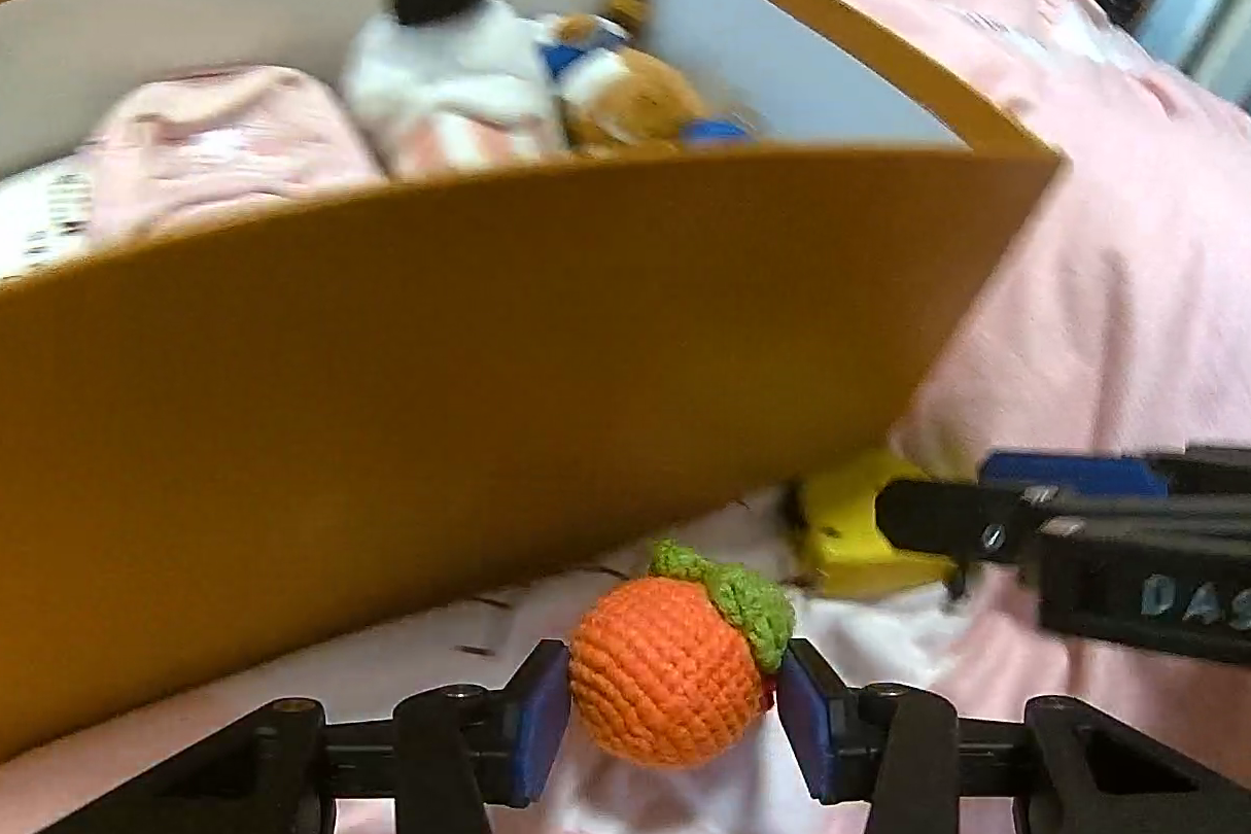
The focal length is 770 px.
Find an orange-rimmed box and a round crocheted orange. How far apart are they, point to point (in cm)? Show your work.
Orange-rimmed box: at (138, 473), depth ≈ 9.3 cm
Round crocheted orange: at (669, 687), depth ≈ 12.9 cm
Gap across the image ≈ 8.6 cm
Depth gap = 12.9 - 9.3 = 3.6 cm
Straight-line distance = sqrt(gap across the image^2 + depth gap^2) = sqrt(8.6^2 + 3.6^2) = 9.3 cm
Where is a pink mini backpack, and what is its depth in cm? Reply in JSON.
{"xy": [212, 143], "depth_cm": 17.7}
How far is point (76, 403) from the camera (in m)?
0.078
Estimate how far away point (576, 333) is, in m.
0.127
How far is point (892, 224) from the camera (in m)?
0.153
